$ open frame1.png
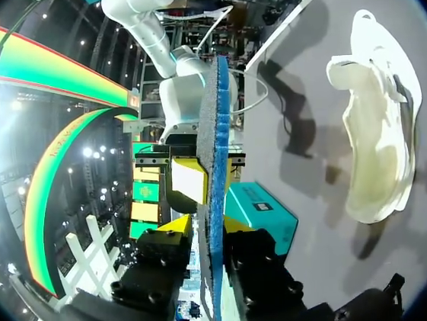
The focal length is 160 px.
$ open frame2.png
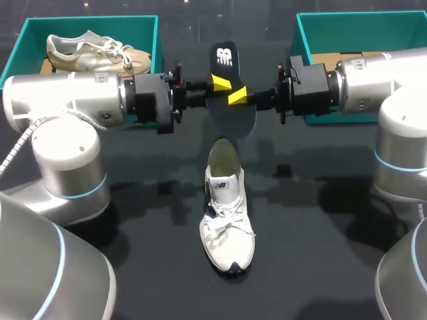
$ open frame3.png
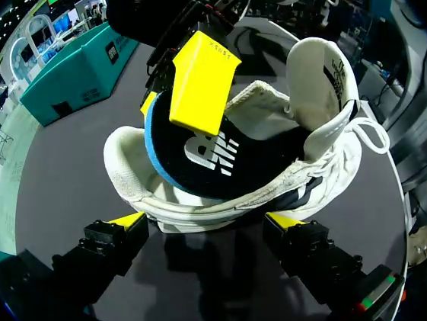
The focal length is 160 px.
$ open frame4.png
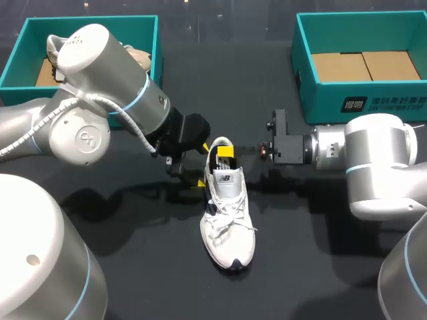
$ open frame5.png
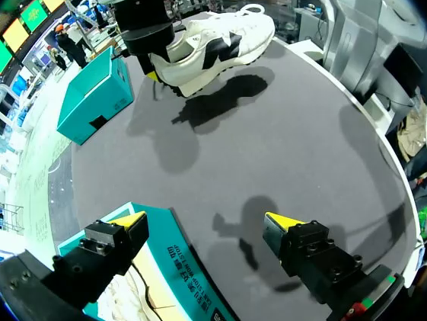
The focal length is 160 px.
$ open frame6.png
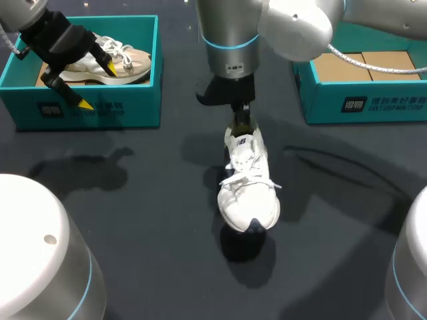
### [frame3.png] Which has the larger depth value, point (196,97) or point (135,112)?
Point (135,112).

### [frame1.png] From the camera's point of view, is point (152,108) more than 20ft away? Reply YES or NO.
NO.

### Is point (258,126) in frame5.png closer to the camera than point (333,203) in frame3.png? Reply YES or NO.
NO.

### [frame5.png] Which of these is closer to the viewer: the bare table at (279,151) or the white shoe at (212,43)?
The white shoe.

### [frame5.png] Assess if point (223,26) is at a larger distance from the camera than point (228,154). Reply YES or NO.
NO.

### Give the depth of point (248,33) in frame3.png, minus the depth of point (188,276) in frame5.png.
0.7ft.

